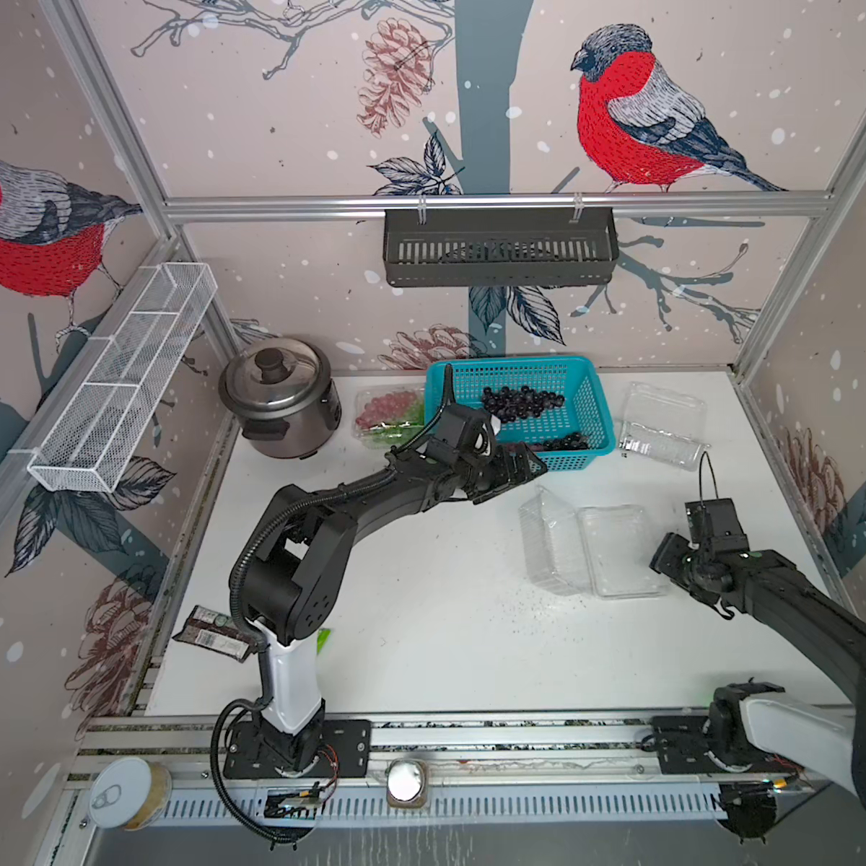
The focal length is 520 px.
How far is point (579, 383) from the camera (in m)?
1.128
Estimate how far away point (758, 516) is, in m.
0.993
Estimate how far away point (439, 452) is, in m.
0.758
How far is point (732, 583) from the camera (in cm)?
63.8
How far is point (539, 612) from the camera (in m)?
0.881
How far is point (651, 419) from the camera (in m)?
1.151
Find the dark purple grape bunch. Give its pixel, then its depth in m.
(507, 405), 1.129 m
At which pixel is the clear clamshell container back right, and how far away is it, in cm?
(664, 426), 113.4 cm
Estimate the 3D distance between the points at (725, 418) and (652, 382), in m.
0.173
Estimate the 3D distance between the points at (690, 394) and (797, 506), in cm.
31.1
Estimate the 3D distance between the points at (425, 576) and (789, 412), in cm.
83.3
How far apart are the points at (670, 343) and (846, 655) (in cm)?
85.3
